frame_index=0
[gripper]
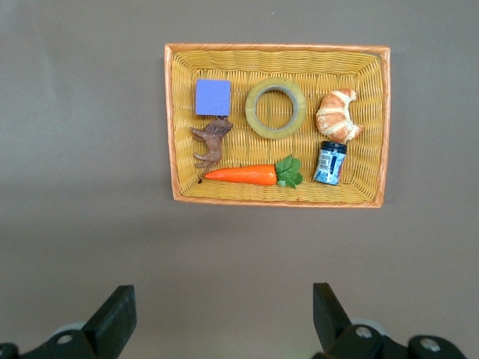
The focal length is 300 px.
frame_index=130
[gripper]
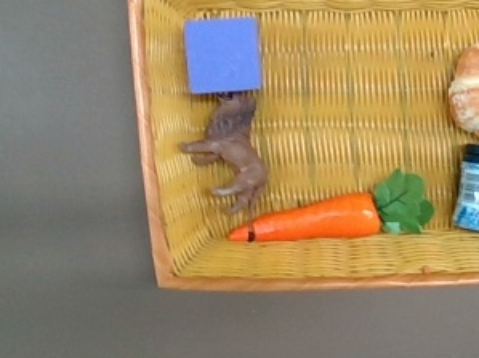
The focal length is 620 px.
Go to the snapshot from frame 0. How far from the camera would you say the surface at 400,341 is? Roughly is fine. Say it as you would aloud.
six hundred thirty-one millimetres
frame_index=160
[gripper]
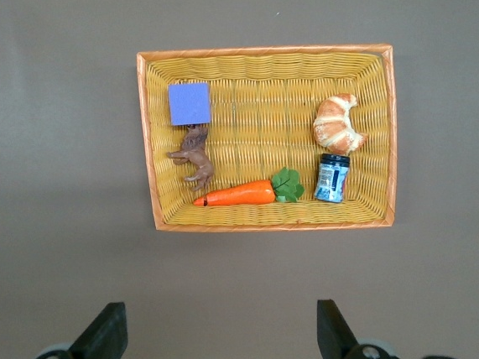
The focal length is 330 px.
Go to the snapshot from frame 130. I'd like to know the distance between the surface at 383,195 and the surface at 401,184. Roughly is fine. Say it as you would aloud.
nineteen millimetres
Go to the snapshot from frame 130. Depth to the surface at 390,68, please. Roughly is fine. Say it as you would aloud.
five hundred sixty-two millimetres
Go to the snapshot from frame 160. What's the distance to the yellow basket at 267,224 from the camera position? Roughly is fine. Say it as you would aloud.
five hundred fifteen millimetres
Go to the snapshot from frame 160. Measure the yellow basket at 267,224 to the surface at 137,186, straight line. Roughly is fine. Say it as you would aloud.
two hundred forty-two millimetres
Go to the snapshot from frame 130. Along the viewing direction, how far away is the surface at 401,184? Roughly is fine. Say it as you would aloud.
five hundred fifty-two millimetres
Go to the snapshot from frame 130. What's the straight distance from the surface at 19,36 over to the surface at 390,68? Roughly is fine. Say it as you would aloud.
three hundred fifty millimetres
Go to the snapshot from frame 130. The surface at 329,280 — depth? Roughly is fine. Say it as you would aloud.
five hundred twenty-seven millimetres
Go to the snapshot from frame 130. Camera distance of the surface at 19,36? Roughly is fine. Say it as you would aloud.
six hundred twenty-one millimetres
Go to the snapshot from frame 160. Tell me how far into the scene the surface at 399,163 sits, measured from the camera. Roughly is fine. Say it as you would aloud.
five hundred fifty-seven millimetres
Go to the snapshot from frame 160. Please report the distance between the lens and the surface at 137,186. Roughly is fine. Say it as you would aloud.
five hundred eighty millimetres
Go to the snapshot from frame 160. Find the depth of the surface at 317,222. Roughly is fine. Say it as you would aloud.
five hundred eleven millimetres
